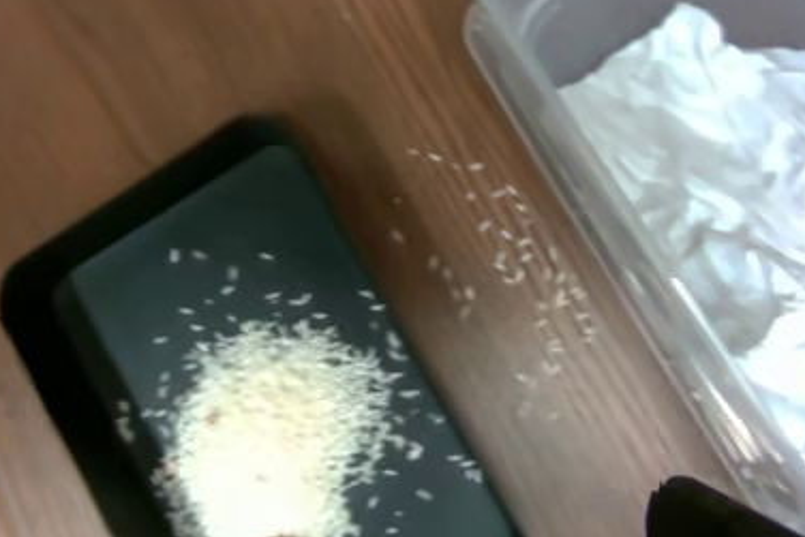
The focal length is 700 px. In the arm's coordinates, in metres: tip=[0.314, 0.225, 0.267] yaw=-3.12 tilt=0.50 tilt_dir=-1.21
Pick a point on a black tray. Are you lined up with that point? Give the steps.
Black tray: at (234, 206)
Going straight down, the gripper lands at: (410, 328)
Gap right in the picture ≈ -0.096 m
Gap up in the picture ≈ 0.065 m
Picture right, in the arm's axes = (cos(yaw), sin(yaw)) = (cos(-3.12), sin(-3.12)) = (-1.000, -0.022)
Picture up, in the arm's axes = (-sin(yaw), cos(yaw)) = (0.022, -1.000)
Move = gap right * picture right + gap up * picture up = -0.096 * (-1.000, -0.022) + 0.065 * (0.022, -1.000) = (0.097, -0.063) m
Goal = tip + move = (0.314, 0.225) + (0.097, -0.063) = (0.411, 0.162) m
Length of the move = sqrt(0.097^2 + (-0.063)^2) = 0.116 m
Lined up (within 0.02 m)? 0.116 >= 0.02, so no
